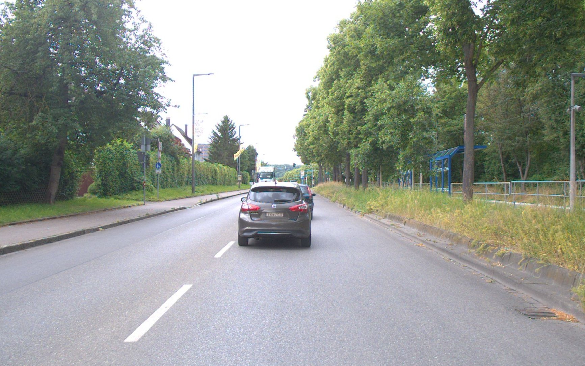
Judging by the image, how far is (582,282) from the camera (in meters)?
6.88

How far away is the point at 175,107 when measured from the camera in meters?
26.7

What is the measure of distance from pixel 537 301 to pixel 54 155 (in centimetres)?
2681

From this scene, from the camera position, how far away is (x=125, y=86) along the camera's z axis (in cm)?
2592

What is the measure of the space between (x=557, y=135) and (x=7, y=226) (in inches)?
1325

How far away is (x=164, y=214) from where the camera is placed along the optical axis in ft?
90.1

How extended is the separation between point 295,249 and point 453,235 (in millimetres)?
3910

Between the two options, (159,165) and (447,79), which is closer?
(447,79)

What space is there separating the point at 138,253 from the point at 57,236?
14.7 feet

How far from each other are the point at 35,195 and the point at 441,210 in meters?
20.2

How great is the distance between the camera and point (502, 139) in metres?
47.2

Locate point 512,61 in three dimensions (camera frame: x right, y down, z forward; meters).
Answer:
(5.62, -2.97, 13.78)

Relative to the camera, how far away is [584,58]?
380 inches

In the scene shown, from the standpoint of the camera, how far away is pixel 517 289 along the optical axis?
8306 mm

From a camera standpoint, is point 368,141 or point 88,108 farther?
point 368,141

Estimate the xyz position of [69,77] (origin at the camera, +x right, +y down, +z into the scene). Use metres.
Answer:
(-8.98, -4.05, 22.21)

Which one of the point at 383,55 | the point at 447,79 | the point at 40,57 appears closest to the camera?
the point at 383,55

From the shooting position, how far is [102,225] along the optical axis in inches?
745

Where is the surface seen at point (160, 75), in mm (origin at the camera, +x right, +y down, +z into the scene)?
(-7221, -5559, 29960)

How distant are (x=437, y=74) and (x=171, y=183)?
3437 cm

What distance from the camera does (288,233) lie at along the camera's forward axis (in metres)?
12.5

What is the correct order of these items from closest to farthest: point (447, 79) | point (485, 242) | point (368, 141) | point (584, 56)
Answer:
point (584, 56), point (485, 242), point (447, 79), point (368, 141)
